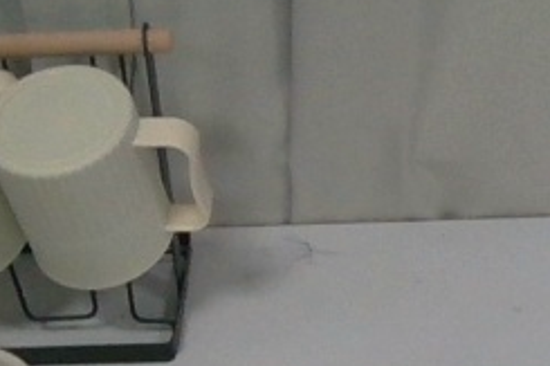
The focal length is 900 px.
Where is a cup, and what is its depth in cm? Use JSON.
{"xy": [68, 147], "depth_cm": 42.5}
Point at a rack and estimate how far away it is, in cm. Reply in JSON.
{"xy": [79, 333], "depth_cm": 54.1}
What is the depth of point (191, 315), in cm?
56.5
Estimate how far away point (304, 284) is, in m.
0.591
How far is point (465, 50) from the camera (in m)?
0.565
